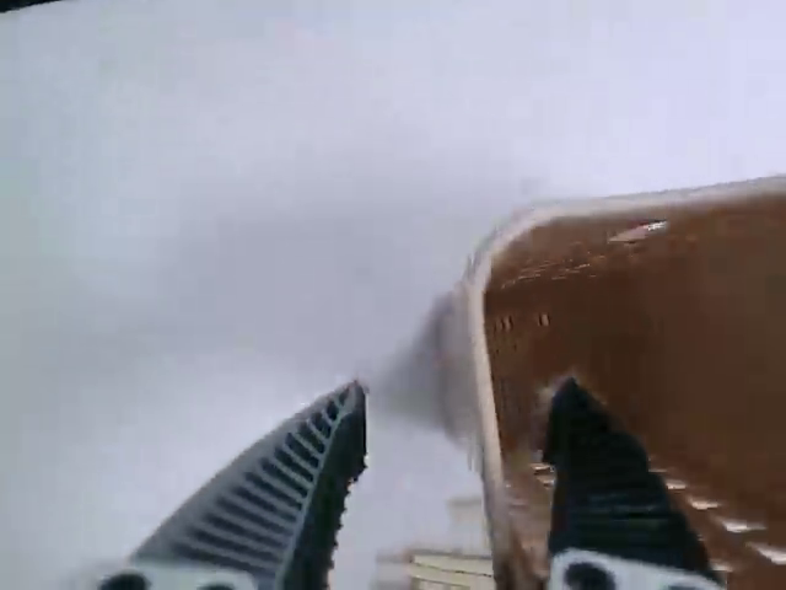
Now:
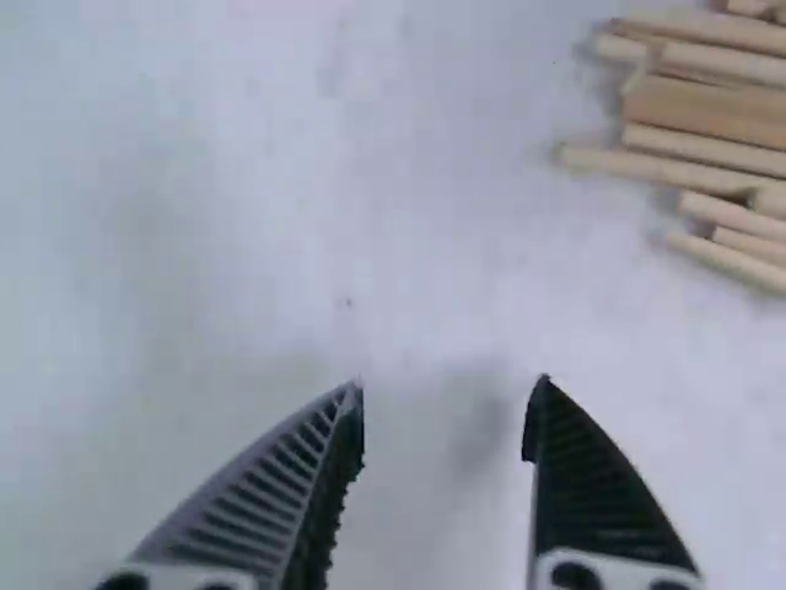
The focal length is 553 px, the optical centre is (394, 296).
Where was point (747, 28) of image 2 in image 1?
out of view
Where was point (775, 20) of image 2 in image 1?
out of view
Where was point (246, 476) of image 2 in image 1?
on the gripper
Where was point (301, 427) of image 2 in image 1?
on the gripper
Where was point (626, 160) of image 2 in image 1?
out of view
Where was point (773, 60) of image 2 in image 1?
out of view
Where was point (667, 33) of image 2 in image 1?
out of view
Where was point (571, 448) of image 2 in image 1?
on the gripper
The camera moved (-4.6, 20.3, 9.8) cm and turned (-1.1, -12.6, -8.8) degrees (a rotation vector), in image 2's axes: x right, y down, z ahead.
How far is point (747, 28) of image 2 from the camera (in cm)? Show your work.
Same point in image 1: out of view, so can't triangulate
Depth by eye ≈ 13.1 cm
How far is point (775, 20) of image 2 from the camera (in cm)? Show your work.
Same point in image 1: out of view, so can't triangulate
Depth by eye ≈ 13.2 cm
